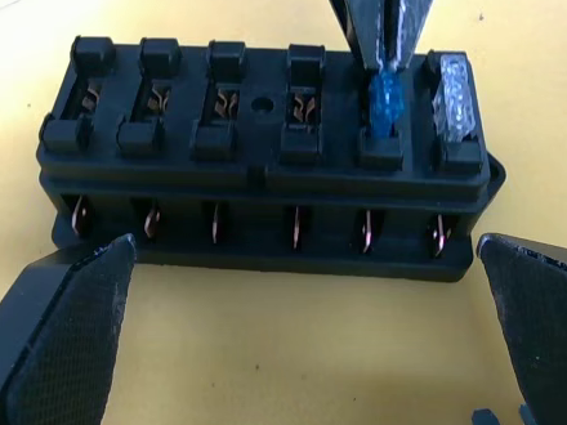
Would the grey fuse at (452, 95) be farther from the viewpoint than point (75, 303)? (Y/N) Y
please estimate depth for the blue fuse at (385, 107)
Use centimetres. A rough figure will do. 10 cm
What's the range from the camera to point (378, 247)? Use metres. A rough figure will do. 0.11 m
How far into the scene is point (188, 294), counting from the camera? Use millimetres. 116 mm
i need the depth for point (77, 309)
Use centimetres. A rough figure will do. 8 cm
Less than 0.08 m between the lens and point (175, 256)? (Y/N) N
